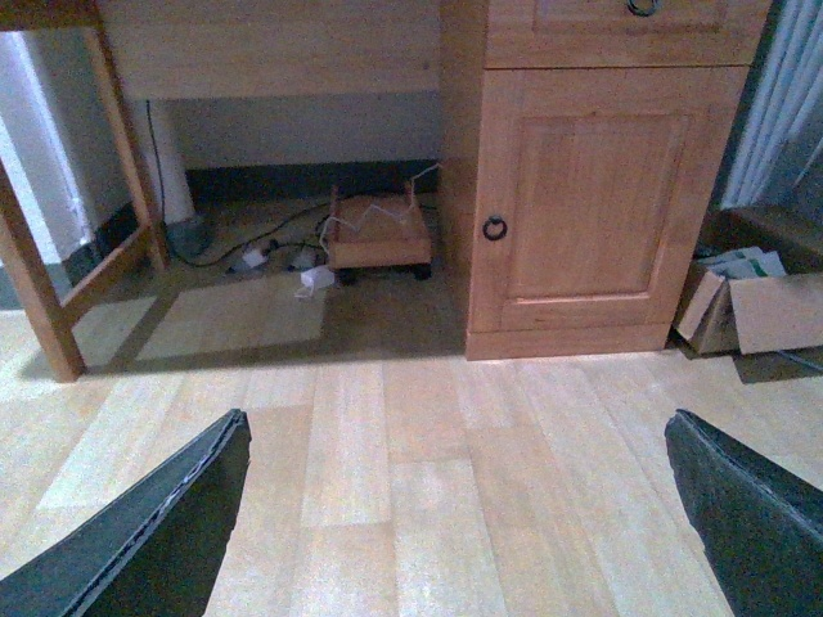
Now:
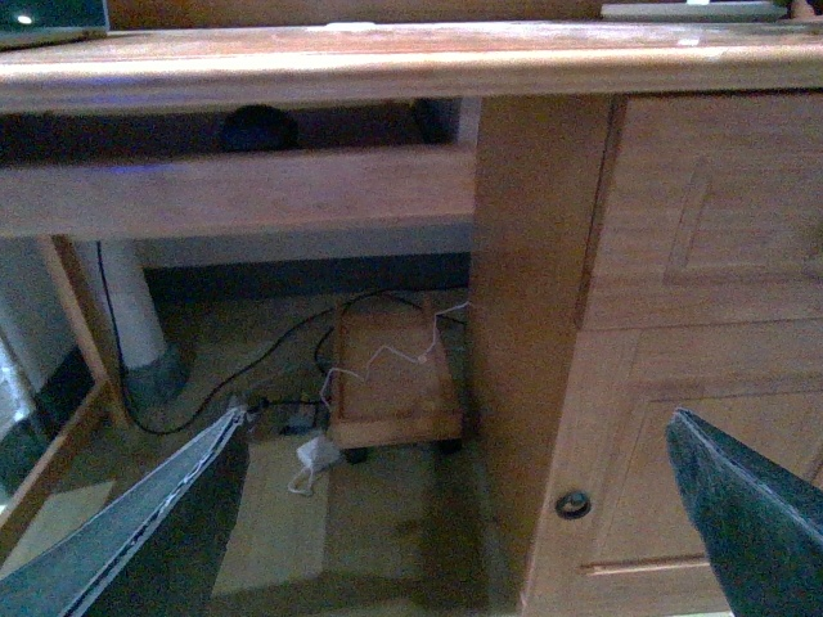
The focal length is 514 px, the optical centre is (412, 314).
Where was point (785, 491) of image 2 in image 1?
on the gripper
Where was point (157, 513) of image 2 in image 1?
on the gripper
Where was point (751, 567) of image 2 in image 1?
on the gripper
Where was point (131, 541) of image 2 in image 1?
on the gripper
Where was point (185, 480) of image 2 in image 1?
on the gripper
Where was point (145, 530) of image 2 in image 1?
on the gripper
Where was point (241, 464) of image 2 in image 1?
on the gripper
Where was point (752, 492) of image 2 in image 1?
on the gripper
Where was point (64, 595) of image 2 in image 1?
on the gripper
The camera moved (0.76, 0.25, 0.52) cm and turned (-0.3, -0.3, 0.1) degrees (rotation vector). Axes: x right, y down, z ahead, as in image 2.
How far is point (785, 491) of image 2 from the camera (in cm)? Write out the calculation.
Same point in image 1: it moves with the camera, so can't triangulate
Depth ~ 7.6 cm
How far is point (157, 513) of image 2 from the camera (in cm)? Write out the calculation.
Same point in image 1: it moves with the camera, so can't triangulate
Depth ~ 7.1 cm
